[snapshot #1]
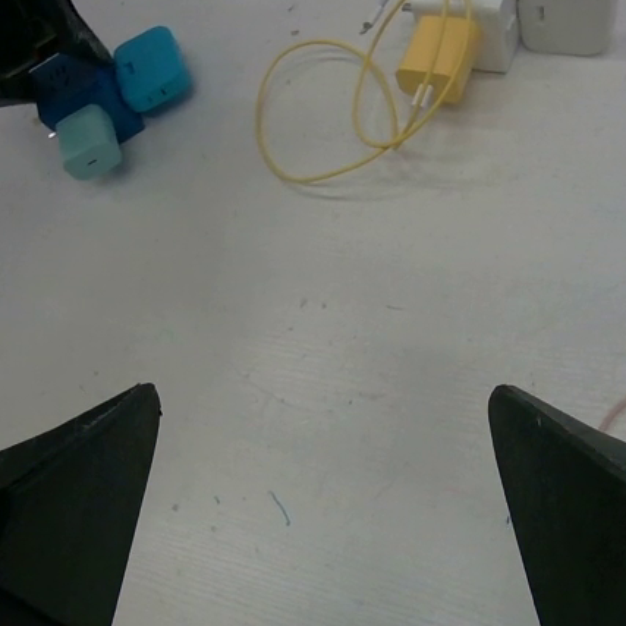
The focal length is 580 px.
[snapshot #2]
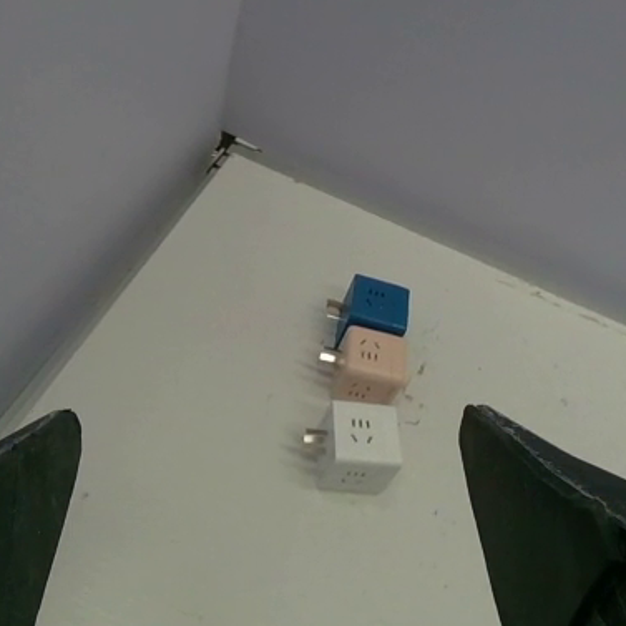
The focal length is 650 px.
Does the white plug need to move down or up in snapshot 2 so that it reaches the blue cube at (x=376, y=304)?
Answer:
up
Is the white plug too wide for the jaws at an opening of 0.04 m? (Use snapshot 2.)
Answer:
yes
